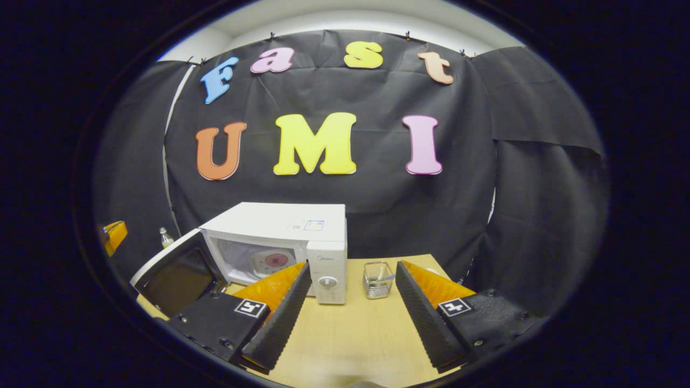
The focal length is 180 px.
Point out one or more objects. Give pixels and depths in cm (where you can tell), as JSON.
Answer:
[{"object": "wooden table", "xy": [350, 334]}, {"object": "wire basket", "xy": [377, 279]}, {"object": "white microwave", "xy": [280, 229], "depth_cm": 41.5}]

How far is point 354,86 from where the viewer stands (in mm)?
655

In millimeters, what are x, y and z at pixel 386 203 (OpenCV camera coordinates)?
(180, 26, 761)

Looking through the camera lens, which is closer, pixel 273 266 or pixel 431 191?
pixel 273 266

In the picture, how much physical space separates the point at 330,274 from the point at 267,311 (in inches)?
12.83

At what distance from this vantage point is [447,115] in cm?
65.0

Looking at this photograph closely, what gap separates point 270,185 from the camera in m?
0.70

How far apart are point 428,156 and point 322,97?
582 millimetres

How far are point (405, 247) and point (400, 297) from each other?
1.303 feet

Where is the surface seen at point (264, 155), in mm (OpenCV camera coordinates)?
(-353, -210, 667)

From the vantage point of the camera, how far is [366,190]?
0.75 meters

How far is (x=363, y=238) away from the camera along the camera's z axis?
0.80 meters

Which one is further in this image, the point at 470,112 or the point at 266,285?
the point at 470,112

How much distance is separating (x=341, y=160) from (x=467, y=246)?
0.88m

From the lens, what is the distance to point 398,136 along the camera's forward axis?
2.313 feet

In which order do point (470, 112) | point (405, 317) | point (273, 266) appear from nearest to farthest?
point (405, 317) → point (273, 266) → point (470, 112)

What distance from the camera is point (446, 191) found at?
0.74 metres

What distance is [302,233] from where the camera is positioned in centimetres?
40.3
